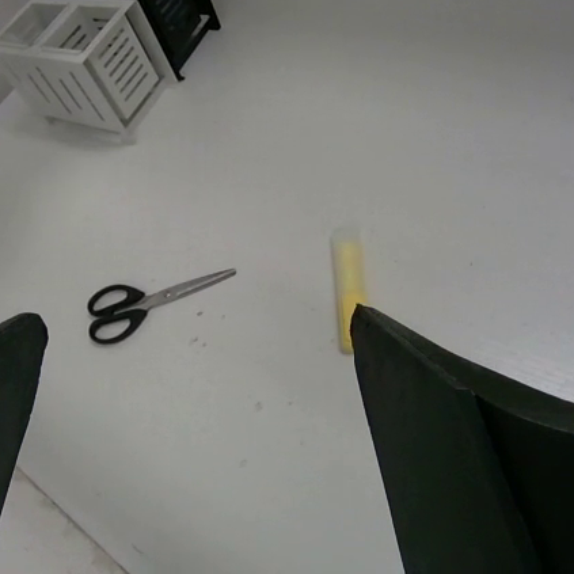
(1) The organizer @ (84, 59) width?
Solution: 209mm
(2) Which of these two is further from the camera: the organizer @ (84, 59), the yellow marker?
Solution: the organizer
